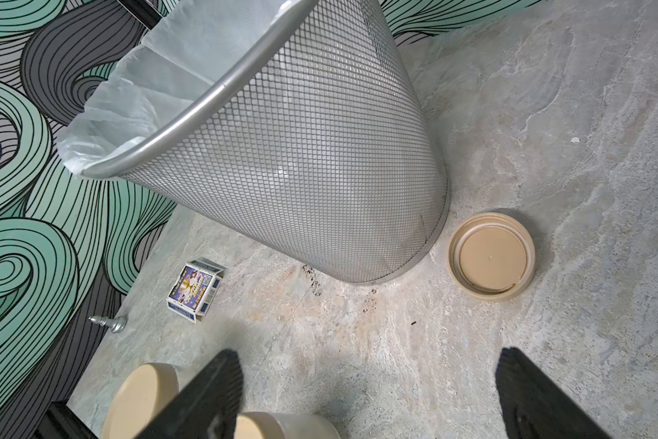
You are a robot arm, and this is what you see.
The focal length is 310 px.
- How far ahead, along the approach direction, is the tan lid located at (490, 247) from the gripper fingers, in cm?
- 20.8cm.
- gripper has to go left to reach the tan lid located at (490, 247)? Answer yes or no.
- No.
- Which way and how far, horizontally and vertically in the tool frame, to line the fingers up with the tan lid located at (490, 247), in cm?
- Right: 13.1cm and down: 11.2cm.
